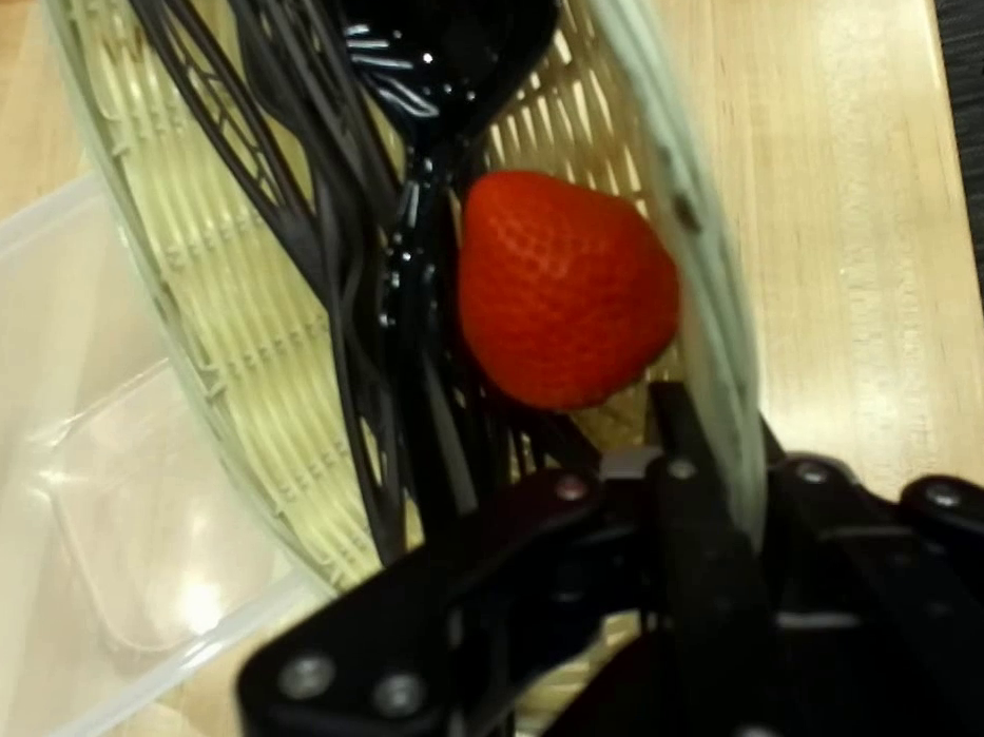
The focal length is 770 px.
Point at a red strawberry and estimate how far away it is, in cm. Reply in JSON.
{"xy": [566, 290], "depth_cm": 15.2}
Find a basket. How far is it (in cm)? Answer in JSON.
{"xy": [171, 206], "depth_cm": 20.8}
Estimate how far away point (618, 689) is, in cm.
8.4
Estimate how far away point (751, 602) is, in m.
0.089
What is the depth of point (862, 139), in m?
0.340
